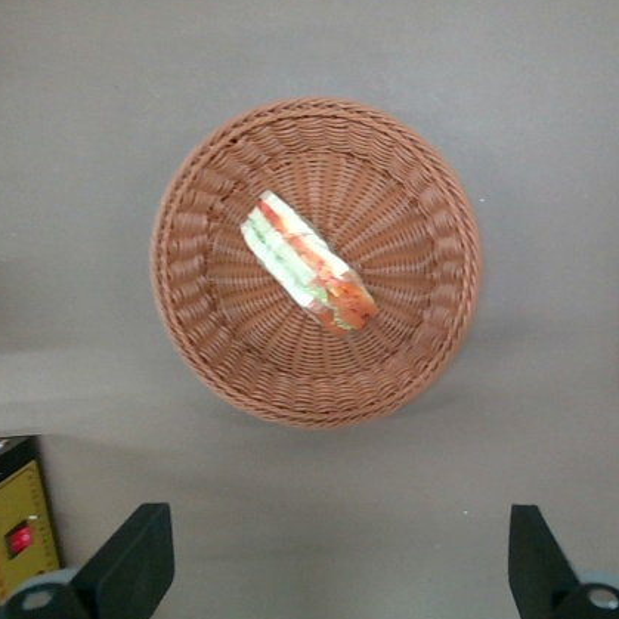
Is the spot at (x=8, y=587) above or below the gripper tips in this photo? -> Below.
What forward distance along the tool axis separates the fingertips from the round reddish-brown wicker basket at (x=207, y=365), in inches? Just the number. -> 14.1
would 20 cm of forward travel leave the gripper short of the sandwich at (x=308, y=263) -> Yes.
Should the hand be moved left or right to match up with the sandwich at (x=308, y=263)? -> left
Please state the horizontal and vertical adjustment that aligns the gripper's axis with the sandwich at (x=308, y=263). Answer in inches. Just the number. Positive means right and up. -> (-1.9, 2.2)
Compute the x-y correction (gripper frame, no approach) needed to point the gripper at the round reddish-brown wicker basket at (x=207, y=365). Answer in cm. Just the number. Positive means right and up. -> (-15.1, -4.0)
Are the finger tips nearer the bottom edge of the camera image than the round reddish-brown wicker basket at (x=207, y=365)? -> Yes.
